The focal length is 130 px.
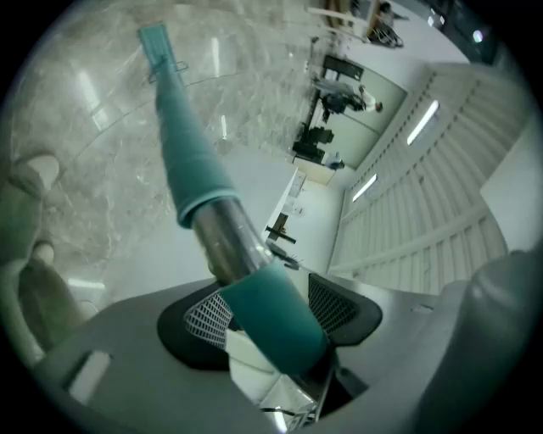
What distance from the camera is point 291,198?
493.5 cm

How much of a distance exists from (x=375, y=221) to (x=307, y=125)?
358.9 cm

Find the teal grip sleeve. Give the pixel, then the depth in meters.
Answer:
(273, 325), 0.050 meters

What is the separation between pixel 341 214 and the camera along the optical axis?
16.096 feet

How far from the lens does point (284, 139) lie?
7.940 feet

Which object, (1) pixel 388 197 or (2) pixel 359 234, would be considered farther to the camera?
(2) pixel 359 234

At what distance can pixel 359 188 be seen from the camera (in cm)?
454.6

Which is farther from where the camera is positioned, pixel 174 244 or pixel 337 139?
pixel 337 139

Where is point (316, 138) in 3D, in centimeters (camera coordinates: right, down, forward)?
(146.6, -250.4, 366.4)

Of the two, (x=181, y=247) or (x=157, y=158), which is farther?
(x=181, y=247)

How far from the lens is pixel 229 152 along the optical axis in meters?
1.00

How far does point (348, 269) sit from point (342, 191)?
12.265 ft

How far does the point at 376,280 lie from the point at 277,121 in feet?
11.77

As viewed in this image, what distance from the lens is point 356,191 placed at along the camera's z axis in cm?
468.8

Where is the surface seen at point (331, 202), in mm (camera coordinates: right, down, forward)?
(2539, -572, 5146)

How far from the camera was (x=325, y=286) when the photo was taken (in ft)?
0.21

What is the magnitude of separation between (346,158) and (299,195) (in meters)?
2.61

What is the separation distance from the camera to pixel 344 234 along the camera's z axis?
4.28 m
